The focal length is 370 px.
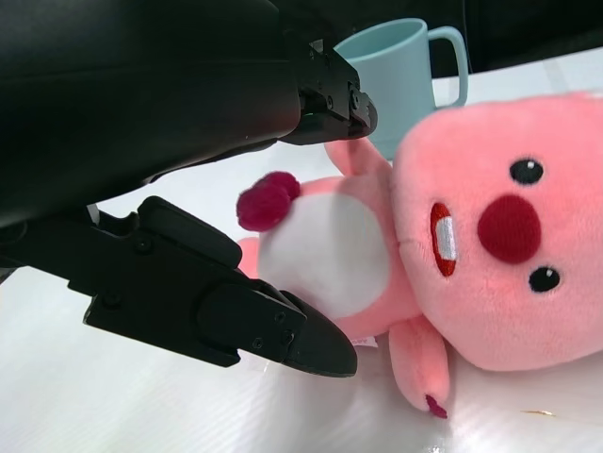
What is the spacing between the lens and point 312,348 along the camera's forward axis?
10.6 centimetres

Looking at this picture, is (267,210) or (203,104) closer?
(203,104)

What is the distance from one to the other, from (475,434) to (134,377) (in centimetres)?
20.2

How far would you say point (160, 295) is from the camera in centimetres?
8.8

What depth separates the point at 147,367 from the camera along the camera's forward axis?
24.3 cm

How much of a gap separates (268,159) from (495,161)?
0.31 m

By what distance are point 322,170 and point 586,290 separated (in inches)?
10.17

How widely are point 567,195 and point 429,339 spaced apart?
7.7 centimetres

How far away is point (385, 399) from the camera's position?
183 millimetres

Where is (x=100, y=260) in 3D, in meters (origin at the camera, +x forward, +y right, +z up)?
(0.079, -0.044, -0.007)

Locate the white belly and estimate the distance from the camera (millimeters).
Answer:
(325, 256), 143 millimeters

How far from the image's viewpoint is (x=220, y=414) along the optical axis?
202 mm

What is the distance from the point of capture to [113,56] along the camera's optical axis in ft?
0.19

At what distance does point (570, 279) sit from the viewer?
0.12 meters

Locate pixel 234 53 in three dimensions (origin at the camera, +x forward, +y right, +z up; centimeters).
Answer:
(7.4, -1.4, 3.4)

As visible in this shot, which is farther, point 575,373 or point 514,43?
point 514,43

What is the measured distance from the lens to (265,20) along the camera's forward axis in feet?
0.27

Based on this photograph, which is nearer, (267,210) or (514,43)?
(267,210)
